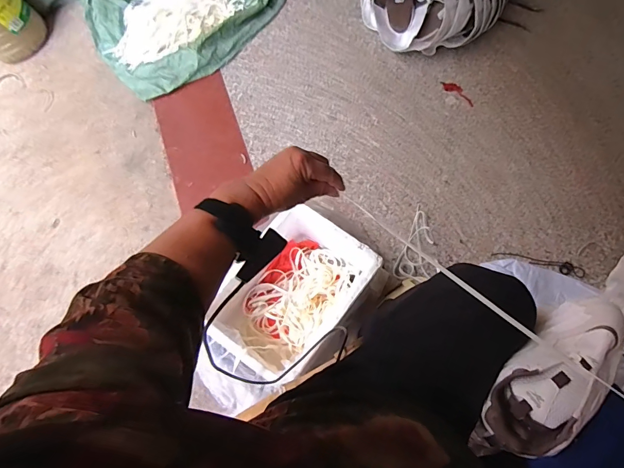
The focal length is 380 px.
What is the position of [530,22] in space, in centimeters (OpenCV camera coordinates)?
(73.5, -70.1, 125.2)

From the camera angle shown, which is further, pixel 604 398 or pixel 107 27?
pixel 107 27

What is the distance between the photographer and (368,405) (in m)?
0.41

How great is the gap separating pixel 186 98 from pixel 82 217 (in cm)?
45.2

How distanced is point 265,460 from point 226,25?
1.33 m

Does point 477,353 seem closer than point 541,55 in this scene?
Yes

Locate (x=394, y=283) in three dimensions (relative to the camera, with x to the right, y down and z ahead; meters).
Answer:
(0.211, 0.127, 0.930)

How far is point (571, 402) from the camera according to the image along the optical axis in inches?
15.75

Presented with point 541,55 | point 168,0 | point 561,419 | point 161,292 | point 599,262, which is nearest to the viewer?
point 161,292

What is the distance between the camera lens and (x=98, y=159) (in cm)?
123.6

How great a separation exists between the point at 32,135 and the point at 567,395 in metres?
1.54

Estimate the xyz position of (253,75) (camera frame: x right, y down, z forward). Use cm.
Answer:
(-16.7, -47.3, 124.5)

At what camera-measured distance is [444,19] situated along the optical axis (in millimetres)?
1122

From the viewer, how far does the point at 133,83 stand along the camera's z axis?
126.7 cm

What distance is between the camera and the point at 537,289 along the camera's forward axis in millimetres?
869

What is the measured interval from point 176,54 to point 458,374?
1.21 metres

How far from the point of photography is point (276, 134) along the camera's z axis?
115.8cm

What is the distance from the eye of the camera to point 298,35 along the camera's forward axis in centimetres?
129.7

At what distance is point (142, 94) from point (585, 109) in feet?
4.36

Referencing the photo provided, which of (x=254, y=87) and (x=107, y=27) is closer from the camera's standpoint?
(x=254, y=87)

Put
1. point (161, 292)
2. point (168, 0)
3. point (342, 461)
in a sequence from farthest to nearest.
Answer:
point (168, 0) > point (161, 292) > point (342, 461)

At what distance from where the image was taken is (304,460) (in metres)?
0.25

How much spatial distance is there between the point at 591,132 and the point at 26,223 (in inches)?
65.18
